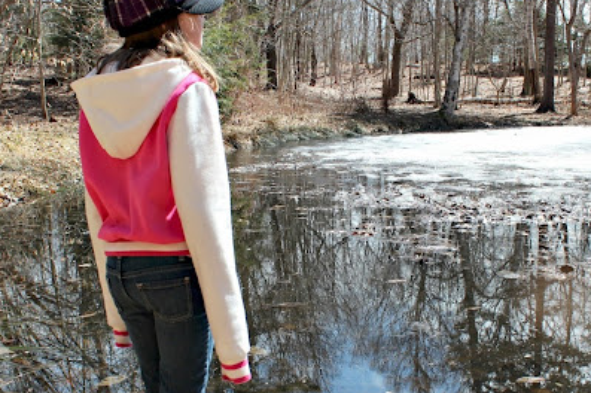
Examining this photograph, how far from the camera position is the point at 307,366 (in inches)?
154

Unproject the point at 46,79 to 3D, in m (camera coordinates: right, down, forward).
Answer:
(-9.14, -4.27, 26.09)

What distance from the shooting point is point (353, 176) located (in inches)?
489

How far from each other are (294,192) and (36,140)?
254 inches

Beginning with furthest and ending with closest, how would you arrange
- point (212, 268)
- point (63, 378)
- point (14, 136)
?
point (14, 136)
point (63, 378)
point (212, 268)

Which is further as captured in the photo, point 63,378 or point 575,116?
point 575,116

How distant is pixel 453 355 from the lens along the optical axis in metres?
4.02

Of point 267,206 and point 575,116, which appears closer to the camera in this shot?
point 267,206

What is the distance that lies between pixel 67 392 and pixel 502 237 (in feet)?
15.9

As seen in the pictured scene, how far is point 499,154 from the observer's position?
1582cm

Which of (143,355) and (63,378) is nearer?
(143,355)

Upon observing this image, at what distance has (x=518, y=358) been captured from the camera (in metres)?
3.94

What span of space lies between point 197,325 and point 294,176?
10.7m

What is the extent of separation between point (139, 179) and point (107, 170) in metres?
0.19

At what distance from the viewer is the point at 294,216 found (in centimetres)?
864

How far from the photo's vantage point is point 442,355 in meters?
4.03

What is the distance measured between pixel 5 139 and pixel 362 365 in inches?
460

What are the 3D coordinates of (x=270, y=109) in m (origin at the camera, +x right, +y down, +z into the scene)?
(-0.83, -2.88, 23.26)

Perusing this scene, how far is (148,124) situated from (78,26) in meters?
20.2

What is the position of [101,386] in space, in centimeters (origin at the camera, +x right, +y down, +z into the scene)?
(-103, 101, 365)

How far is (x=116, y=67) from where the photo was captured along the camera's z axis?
2090mm

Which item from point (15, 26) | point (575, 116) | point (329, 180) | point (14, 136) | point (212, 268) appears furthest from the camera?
point (575, 116)

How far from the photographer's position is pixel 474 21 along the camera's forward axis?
126 feet
